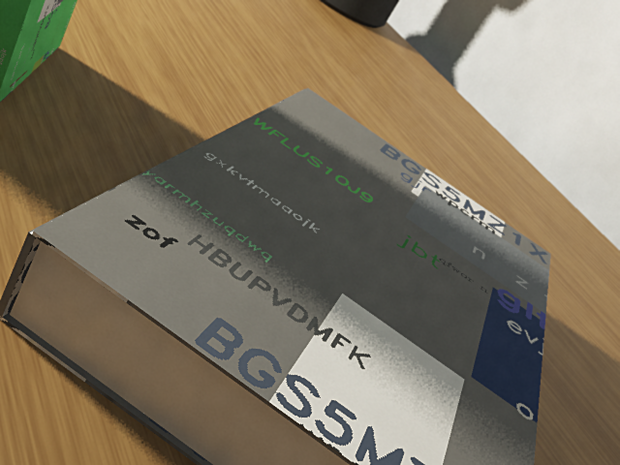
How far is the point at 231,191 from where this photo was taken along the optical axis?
0.219 m

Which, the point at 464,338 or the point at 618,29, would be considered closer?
the point at 464,338

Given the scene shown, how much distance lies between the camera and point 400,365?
0.632ft

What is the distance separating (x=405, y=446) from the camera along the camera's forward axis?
0.168 metres

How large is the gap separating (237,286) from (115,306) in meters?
0.032

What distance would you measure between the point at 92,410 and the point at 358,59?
1.285 feet

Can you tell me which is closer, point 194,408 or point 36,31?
point 194,408

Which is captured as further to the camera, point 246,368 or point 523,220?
point 523,220

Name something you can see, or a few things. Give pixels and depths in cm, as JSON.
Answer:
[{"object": "book", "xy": [295, 301], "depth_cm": 19.1}]

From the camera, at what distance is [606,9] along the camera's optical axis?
55.3 centimetres

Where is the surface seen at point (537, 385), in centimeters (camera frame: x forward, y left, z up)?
(22.1, -6.8, -4.5)

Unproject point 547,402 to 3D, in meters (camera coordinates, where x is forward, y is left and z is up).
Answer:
(0.274, -0.088, -0.063)

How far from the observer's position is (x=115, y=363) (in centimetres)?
17.0

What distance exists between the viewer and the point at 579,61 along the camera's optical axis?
0.566 m

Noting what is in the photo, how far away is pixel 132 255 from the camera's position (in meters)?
0.172

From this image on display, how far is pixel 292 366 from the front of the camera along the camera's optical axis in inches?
6.69

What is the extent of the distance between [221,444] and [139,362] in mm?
26

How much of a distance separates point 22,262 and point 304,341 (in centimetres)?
6.7
